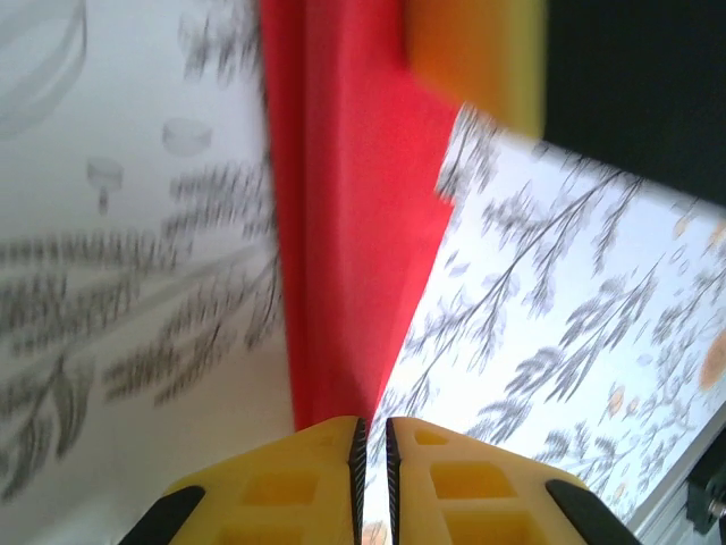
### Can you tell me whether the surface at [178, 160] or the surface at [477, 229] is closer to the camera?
surface at [178, 160]

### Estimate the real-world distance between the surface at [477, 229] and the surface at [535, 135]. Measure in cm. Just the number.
5.2

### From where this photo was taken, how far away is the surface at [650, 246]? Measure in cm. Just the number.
16.4

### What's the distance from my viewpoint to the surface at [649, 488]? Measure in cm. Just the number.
24.3

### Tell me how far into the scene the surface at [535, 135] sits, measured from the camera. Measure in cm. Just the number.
6.0

